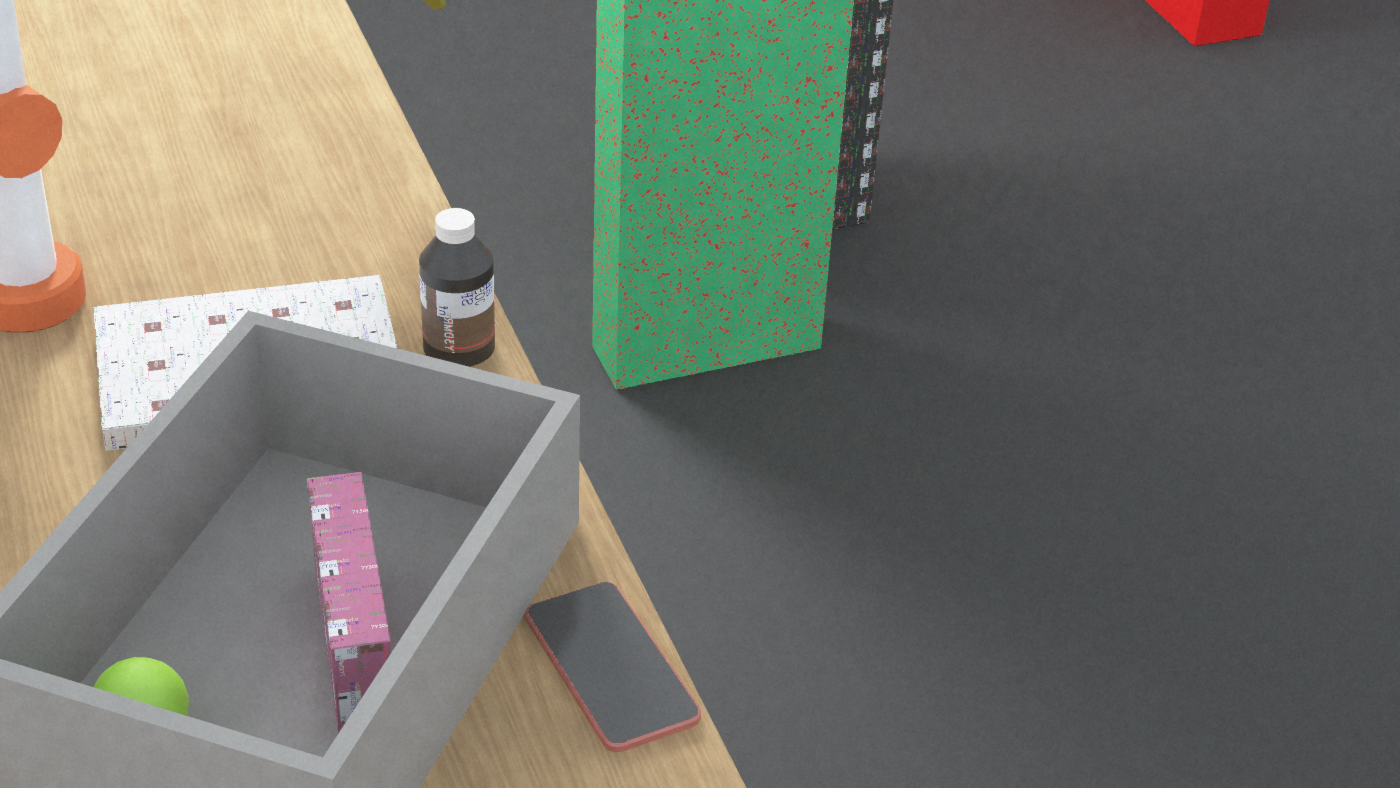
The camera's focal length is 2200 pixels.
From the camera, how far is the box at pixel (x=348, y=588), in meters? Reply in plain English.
Estimated at 1.42 meters.
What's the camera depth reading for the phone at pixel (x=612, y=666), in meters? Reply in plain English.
That's 1.49 meters.
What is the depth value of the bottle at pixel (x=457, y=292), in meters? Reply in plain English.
Roughly 1.71 meters.
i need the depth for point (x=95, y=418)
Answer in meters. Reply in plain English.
1.69 meters.
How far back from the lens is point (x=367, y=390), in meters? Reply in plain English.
1.59 meters.
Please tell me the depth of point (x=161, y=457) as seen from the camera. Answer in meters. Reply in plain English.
It's roughly 1.50 meters from the lens.
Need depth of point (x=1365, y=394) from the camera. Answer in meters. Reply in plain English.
The depth is 2.99 meters.
